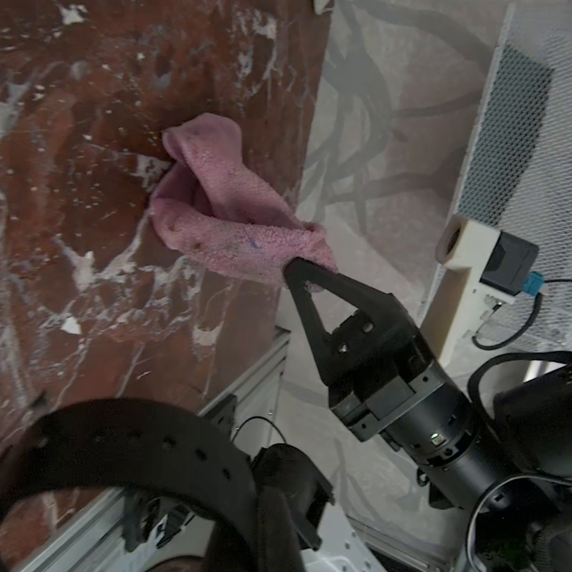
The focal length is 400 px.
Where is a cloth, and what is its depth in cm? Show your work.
Position in the image: (219, 215)
Endpoints: (162, 138), (284, 284)
Apparent size = sqrt((284 - 162)**2 + (284 - 138)**2) = 190 px
Actual size ~ 12.9 cm
Distance = focal length * actual size / apparent size = 400 * 12.9 / 190 = 27.2 cm
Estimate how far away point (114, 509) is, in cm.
34.7
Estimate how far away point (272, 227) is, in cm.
26.8
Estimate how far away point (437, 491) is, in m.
0.285
